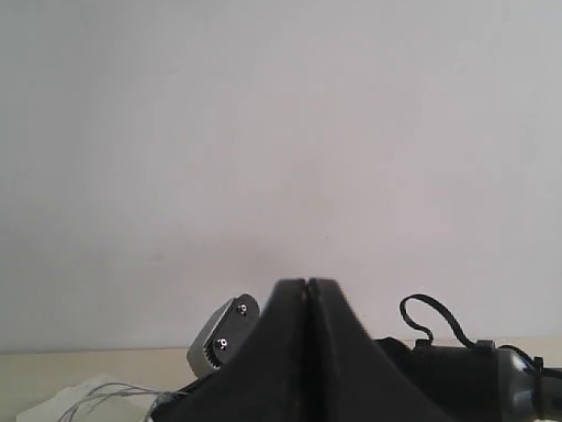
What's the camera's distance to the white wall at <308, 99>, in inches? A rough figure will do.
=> around 28 inches
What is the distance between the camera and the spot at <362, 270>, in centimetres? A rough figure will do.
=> around 82 centimetres
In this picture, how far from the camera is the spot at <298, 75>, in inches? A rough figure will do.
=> around 28 inches
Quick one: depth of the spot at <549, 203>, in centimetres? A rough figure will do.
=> around 90 centimetres
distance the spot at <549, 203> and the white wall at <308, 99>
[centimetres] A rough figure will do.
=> around 48 centimetres
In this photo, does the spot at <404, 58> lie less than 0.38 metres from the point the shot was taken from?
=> nope
